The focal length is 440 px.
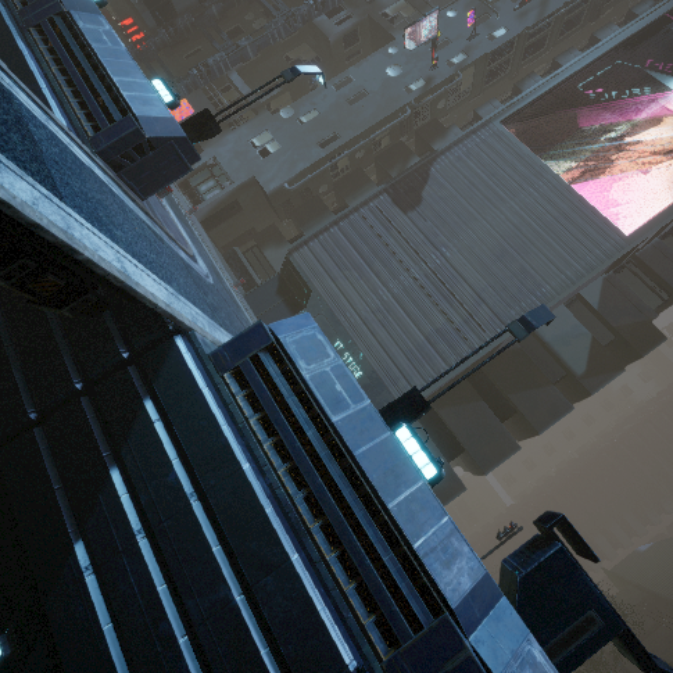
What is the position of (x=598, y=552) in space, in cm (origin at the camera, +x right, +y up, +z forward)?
(4163, -3403, 7163)

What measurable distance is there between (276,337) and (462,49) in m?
25.2

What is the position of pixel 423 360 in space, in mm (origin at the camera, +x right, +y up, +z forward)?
(3648, -924, 18434)

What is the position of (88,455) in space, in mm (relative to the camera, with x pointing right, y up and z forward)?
(-4114, -1952, 7618)

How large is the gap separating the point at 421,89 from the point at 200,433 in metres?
24.3

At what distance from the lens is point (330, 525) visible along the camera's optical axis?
735 centimetres

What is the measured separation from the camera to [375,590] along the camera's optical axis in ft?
22.2

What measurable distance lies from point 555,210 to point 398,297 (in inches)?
321

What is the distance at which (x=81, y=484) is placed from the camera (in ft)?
24.6

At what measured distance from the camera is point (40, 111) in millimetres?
8167

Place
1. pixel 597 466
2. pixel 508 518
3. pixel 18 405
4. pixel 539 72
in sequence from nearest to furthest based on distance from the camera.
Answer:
pixel 18 405 < pixel 539 72 < pixel 597 466 < pixel 508 518

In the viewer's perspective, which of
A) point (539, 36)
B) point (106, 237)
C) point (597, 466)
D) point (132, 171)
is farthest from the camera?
point (597, 466)

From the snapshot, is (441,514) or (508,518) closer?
(441,514)

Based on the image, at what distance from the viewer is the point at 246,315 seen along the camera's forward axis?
1814 centimetres

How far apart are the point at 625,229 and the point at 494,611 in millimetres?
41087

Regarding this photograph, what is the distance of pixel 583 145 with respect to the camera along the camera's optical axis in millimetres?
40930

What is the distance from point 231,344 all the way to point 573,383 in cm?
1815

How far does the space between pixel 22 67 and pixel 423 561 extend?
1426cm

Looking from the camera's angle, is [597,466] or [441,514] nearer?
[441,514]

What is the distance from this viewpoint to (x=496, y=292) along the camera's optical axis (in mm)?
18782

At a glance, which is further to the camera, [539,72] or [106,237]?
[539,72]

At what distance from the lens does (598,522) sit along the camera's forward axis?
239 ft

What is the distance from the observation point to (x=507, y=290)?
1872cm
